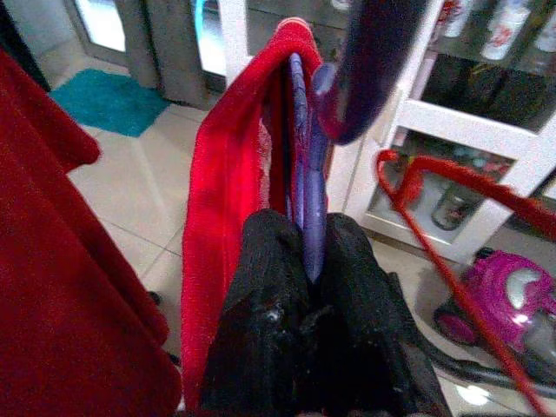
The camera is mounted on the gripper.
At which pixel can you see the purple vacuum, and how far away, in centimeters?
(x=504, y=296), 76.7 cm
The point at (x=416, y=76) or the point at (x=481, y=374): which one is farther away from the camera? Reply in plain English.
Of the pair the point at (x=416, y=76) and the point at (x=481, y=374), the one farther out is the point at (x=481, y=374).
